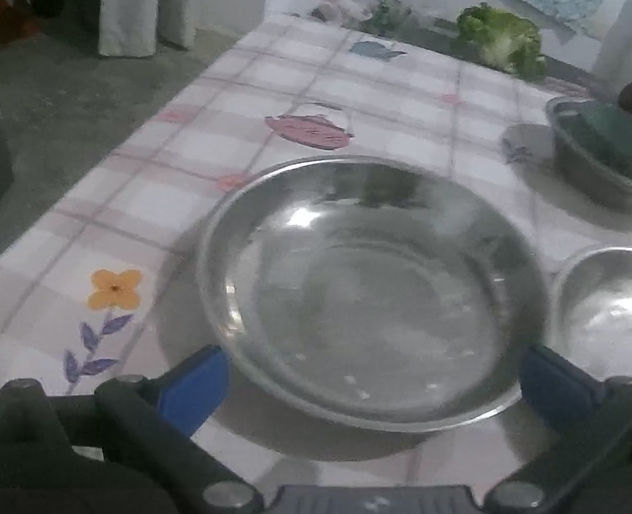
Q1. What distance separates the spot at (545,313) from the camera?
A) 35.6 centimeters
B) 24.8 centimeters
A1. B

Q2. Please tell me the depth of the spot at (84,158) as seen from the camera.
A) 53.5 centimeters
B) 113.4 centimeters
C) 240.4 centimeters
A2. B

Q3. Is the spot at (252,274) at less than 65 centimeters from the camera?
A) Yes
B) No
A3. A

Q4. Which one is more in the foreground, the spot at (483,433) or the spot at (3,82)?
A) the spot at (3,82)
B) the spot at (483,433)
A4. B

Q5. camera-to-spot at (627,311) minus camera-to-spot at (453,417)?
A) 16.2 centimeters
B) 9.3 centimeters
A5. B

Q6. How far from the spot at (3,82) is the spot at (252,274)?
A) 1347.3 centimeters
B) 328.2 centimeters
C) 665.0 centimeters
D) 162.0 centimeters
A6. D

